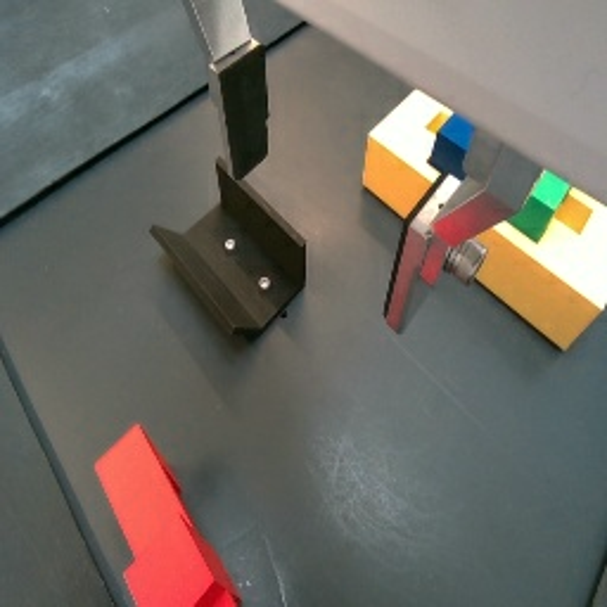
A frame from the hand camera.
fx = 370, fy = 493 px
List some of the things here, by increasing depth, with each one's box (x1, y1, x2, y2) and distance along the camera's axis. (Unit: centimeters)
- red block: [126, 517, 239, 607], 16.8 cm
- red block: [95, 424, 190, 557], 21.4 cm
- green block: [510, 171, 569, 242], 29.8 cm
- yellow wooden block: [477, 197, 607, 349], 29.9 cm
- blue block: [429, 114, 474, 180], 33.0 cm
- yellow wooden block: [555, 187, 595, 235], 33.9 cm
- black metal bracket: [152, 159, 306, 337], 36.2 cm
- yellow wooden block: [363, 90, 453, 218], 36.4 cm

